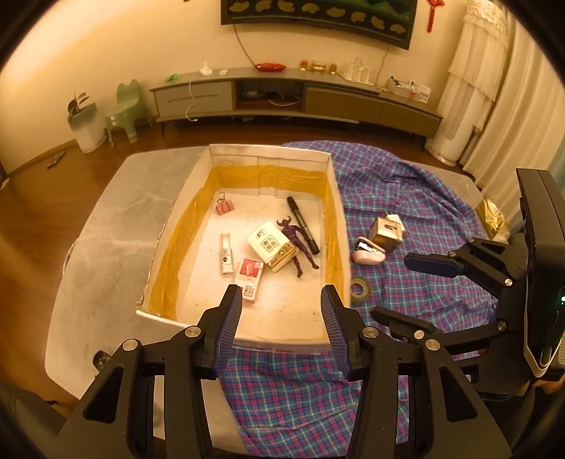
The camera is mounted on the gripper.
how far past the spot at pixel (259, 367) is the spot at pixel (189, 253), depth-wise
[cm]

Approximately 8.3cm

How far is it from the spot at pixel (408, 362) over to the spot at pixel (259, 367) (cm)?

Approximately 24.7cm

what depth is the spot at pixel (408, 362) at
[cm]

Approximately 6.1cm

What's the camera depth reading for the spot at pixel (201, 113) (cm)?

Approximately 135.6cm

